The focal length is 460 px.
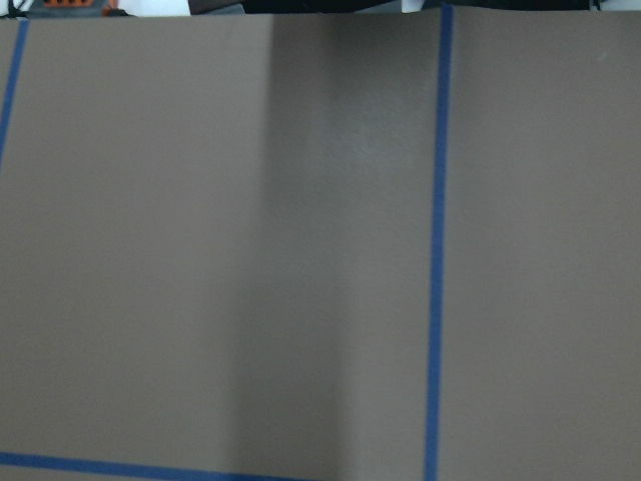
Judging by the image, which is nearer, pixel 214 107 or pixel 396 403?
pixel 396 403

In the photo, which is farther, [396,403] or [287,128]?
[287,128]

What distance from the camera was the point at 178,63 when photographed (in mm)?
423

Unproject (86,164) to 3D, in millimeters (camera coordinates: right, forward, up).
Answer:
(-210, 413, 66)

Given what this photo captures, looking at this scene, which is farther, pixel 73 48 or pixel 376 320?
pixel 73 48

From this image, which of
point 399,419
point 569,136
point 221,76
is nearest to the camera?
point 399,419

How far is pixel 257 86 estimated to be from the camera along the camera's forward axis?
413 millimetres

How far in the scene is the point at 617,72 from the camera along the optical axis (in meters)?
0.389

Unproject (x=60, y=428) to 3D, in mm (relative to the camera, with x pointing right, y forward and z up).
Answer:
(-212, 375, -154)

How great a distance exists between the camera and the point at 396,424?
0.356 meters

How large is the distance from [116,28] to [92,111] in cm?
8.4

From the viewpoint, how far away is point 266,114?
16.05 inches

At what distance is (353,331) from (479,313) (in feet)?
0.329

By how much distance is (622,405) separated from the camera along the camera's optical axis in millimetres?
346

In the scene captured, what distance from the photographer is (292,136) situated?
40.3 cm

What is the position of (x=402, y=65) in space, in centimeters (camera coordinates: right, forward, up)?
(7.0, 40.6, 15.2)

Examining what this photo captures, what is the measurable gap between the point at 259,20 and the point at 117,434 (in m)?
0.376

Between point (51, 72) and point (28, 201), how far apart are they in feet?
0.409

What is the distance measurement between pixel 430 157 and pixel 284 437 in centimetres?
25.5

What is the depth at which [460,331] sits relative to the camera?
364 mm

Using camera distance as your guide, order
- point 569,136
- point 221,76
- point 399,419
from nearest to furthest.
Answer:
point 399,419 → point 569,136 → point 221,76

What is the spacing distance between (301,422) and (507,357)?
0.548 ft

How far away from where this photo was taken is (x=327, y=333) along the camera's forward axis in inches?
14.63
